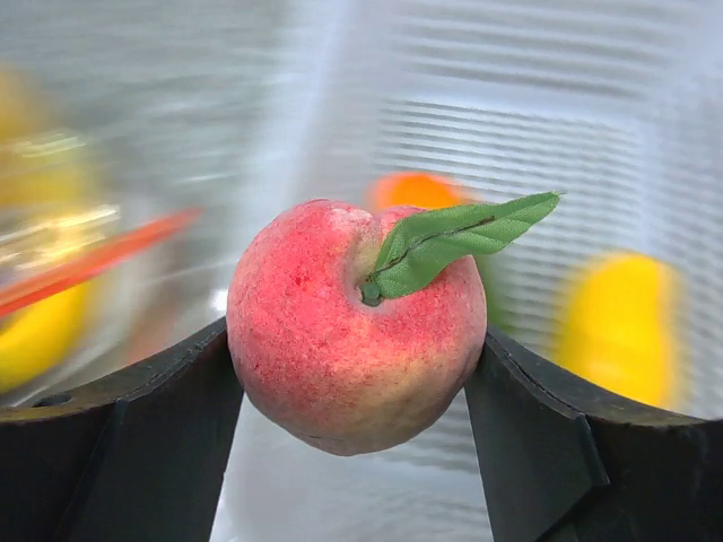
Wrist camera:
Looking through the camera, which side of the yellow fruit @ (x=616, y=343) does the pink peach not sit on, right or left?
Answer:
right
Suppose this photo were printed on window glass so it reads correctly from indoors. Seen from indoors, is the yellow fruit @ (x=616, y=343) to the left or right of the pink peach?
Answer:
right
Someone ordered these by distance from the lens, farthest first: the yellow fruit @ (x=616, y=343), then the pink peach. Is that correct or wrong?
Answer:
correct
